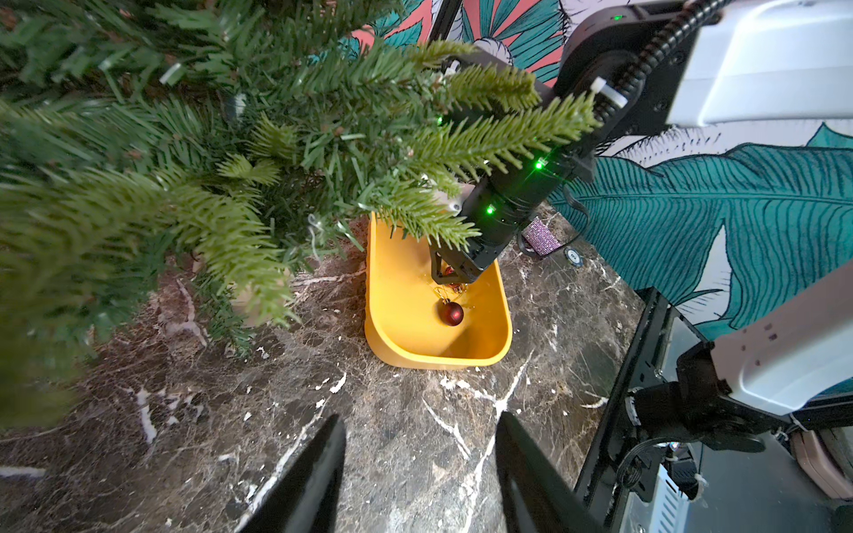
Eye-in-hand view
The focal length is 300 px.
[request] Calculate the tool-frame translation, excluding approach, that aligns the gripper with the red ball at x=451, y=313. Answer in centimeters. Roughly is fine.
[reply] right: 4 cm and down: 13 cm
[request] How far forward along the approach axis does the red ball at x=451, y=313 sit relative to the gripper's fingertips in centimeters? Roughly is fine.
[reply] 23 cm
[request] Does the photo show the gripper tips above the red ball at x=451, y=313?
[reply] no
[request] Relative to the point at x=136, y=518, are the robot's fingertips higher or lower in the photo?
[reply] higher
